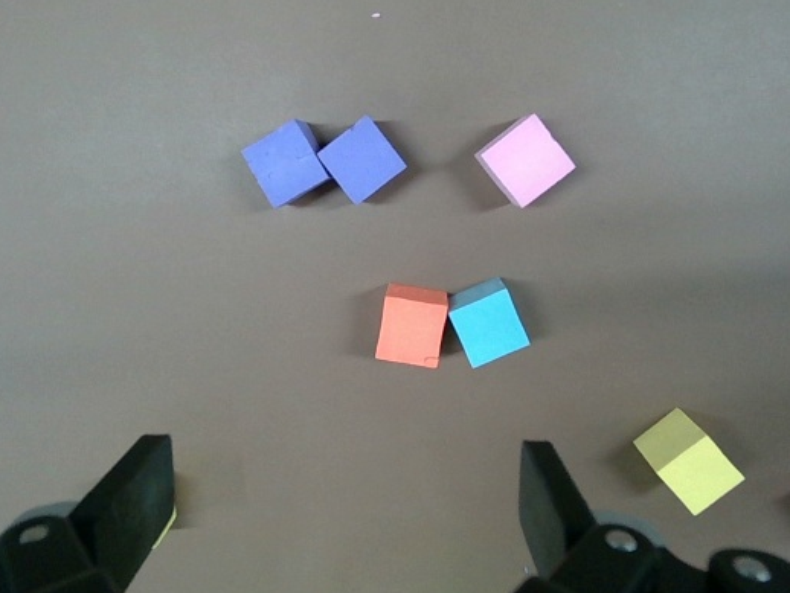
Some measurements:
If I want the jaws centered on the pink block at <523, 157> vertically in the wrist view, how far up or down do I go, in centimeters? Answer: 11.0 centimeters up
Where along the depth axis is the pink block at <523, 157>, counting from the camera, in centimeters? Answer: 53.0 centimeters
How far to the side of the end effector does the pink block at <523, 157> lie, in centimeters? Answer: 13.5 centimeters right
